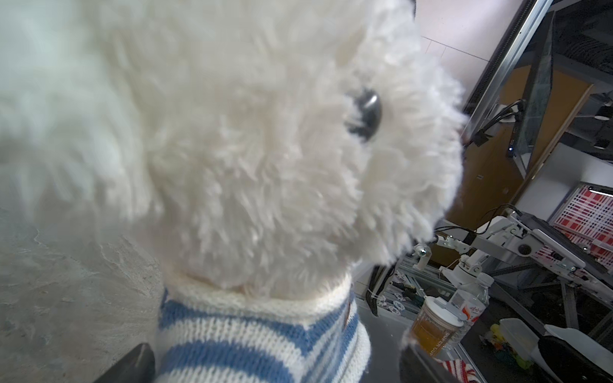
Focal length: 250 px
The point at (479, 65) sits 67 cm from the camera.
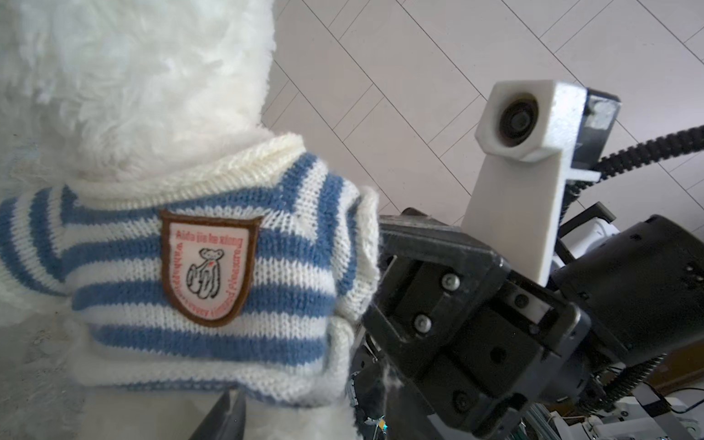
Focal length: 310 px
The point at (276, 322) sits 9 cm from the camera.
